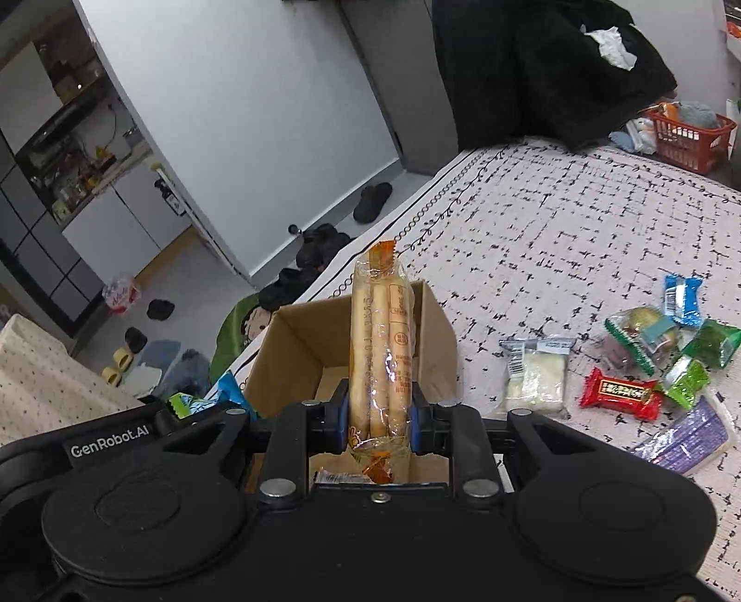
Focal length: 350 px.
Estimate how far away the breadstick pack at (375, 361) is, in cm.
11.9
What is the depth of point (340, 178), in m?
1.437
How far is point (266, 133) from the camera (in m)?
1.149
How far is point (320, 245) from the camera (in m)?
1.300
